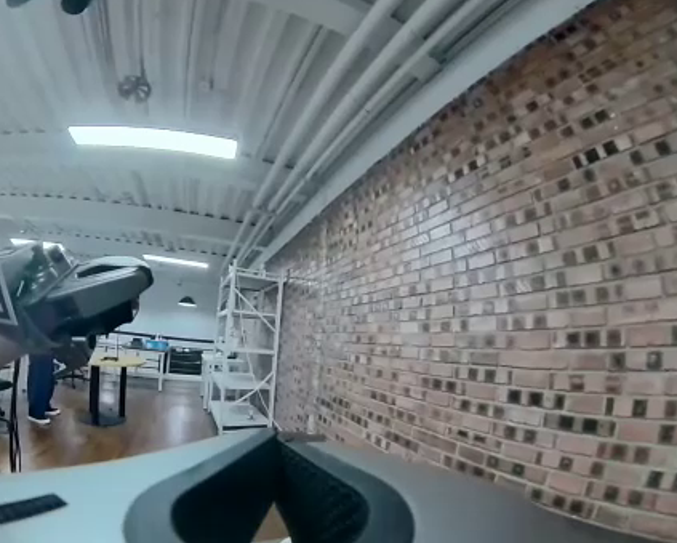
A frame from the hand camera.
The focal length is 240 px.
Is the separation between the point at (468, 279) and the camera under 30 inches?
no
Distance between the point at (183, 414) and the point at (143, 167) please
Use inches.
About 120.2 inches apart.
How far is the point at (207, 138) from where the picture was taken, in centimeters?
Roughly 128.5 centimeters from the viewpoint.
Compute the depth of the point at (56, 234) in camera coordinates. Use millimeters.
Close to 2794 millimeters.
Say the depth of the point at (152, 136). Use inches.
It's 45.4 inches away.
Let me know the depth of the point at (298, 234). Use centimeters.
Estimated at 267.4 centimeters.
